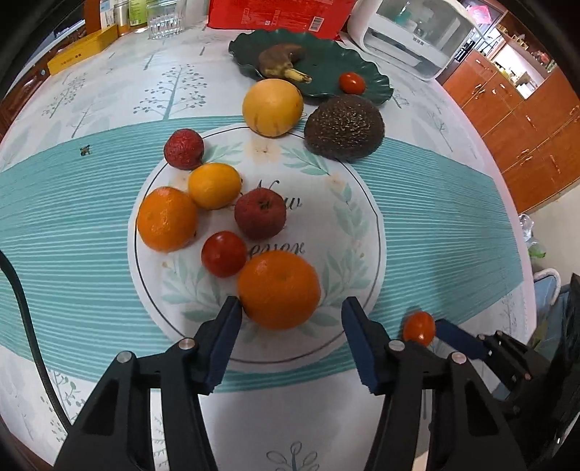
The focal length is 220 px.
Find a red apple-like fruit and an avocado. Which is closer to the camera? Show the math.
Red apple-like fruit: at (260, 214), depth ≈ 13.2 cm
Avocado: at (344, 127), depth ≈ 15.2 cm
Compare the depths: 13.2 < 15.2
Answer: red apple-like fruit
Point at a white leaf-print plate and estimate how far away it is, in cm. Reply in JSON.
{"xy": [347, 232], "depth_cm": 17.3}
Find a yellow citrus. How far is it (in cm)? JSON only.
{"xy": [214, 186], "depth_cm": 13.2}
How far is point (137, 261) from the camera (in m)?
0.128
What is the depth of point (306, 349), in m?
0.138
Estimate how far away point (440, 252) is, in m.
0.196
